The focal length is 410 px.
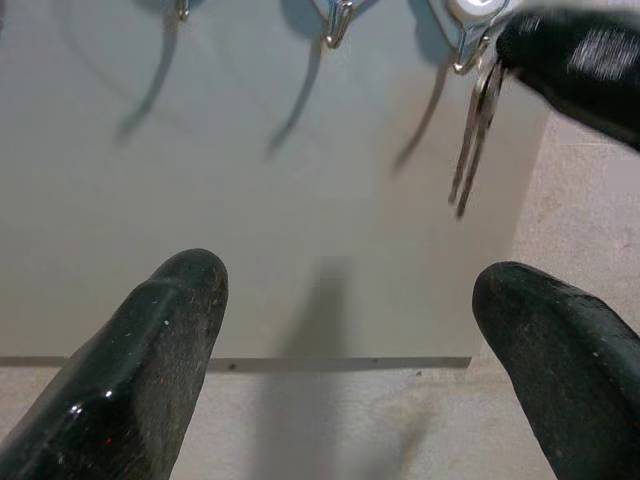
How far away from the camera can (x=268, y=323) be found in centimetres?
22.4

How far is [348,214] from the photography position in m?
0.209

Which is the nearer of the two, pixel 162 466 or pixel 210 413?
pixel 162 466

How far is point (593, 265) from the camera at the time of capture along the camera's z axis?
0.856 feet

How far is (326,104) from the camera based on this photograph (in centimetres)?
18.9

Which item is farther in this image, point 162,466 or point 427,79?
point 427,79

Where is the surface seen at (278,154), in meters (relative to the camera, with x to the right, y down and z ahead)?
(-0.022, -0.041, 0.192)

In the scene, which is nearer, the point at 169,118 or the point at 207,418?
the point at 169,118

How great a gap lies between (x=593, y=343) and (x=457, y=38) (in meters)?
0.168

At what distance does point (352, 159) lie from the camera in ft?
0.657

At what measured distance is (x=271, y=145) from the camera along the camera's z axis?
191 millimetres

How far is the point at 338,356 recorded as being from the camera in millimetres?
242

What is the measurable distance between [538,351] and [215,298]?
0.217ft

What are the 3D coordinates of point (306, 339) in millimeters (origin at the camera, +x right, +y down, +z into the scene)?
(-11, 57, 233)

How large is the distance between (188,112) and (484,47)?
0.465 ft

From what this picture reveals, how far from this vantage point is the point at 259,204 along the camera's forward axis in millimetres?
199

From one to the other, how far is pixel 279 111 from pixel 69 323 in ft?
0.485
